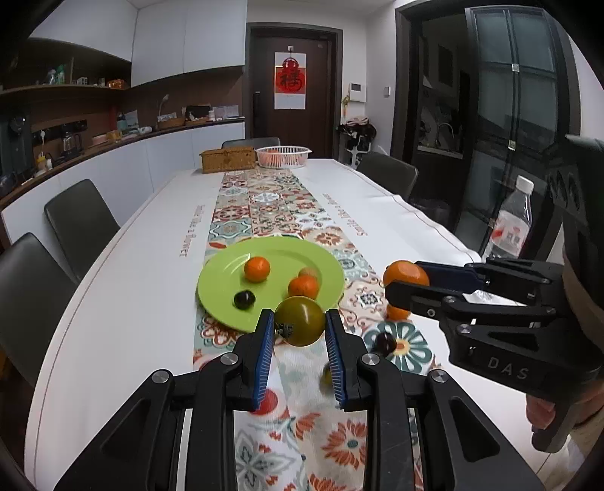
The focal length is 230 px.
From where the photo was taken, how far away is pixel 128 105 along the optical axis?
140.5 centimetres

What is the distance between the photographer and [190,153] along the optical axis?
1.679 meters

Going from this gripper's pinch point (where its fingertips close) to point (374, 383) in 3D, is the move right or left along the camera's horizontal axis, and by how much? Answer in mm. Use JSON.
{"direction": "right", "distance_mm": 26}

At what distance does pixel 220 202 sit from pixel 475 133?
1.506 metres

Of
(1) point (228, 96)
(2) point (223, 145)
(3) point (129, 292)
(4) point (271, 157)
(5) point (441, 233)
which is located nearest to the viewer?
(3) point (129, 292)

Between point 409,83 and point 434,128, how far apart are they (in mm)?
1074

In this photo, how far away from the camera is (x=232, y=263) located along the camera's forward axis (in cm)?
37.5

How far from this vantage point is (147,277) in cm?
35.6

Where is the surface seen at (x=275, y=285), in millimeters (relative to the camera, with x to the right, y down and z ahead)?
(-36, 43, 344)

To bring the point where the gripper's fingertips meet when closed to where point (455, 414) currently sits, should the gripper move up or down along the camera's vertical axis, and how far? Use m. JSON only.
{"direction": "down", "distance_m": 0.017}

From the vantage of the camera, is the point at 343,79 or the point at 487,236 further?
the point at 343,79

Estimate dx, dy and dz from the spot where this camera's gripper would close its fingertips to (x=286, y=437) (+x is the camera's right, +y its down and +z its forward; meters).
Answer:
(-0.012, 0.134, 0.038)

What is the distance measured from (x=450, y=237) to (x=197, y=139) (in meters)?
1.924

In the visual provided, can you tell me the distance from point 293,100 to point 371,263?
90.80 inches

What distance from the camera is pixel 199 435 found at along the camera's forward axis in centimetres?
4.4

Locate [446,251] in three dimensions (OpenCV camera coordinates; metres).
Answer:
(0.330, -0.011, 0.445)

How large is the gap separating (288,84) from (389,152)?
4.078 feet

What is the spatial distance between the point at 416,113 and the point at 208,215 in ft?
6.346

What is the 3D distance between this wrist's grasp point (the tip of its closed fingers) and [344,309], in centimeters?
19.4

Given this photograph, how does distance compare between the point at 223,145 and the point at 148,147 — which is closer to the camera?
the point at 223,145

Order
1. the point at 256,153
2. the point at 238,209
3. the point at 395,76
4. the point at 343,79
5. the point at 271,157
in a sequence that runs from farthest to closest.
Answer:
the point at 343,79 > the point at 395,76 > the point at 256,153 > the point at 271,157 > the point at 238,209

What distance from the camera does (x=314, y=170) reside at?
979mm

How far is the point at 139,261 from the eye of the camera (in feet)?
1.298

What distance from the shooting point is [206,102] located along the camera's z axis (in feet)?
5.468

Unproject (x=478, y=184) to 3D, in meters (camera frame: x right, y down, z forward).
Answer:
(1.168, -0.471, 1.121)

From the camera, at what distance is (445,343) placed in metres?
0.252

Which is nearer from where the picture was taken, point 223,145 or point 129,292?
point 129,292
